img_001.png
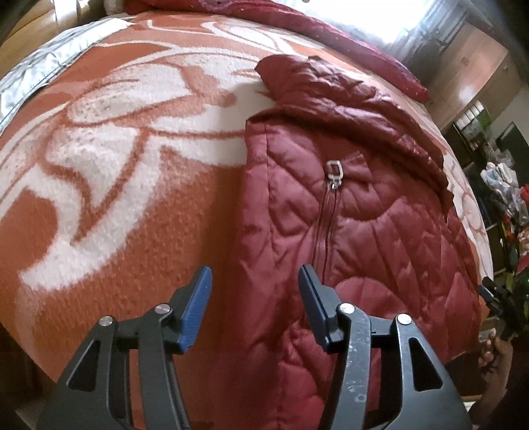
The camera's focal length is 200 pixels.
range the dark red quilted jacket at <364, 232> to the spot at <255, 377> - 15 centimetres
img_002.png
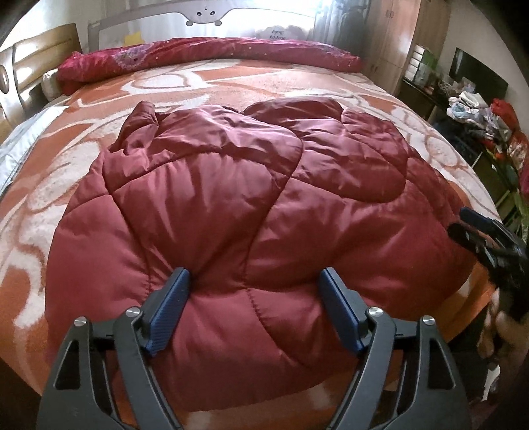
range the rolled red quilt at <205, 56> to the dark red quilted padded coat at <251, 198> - 102 centimetres
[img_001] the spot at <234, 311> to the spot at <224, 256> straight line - 5 centimetres
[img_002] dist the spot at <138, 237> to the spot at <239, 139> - 11 centimetres
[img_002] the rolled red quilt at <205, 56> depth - 75 centimetres
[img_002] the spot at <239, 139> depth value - 16 centimetres
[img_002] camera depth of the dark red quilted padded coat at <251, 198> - 12 centimetres
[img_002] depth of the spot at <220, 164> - 14 centimetres
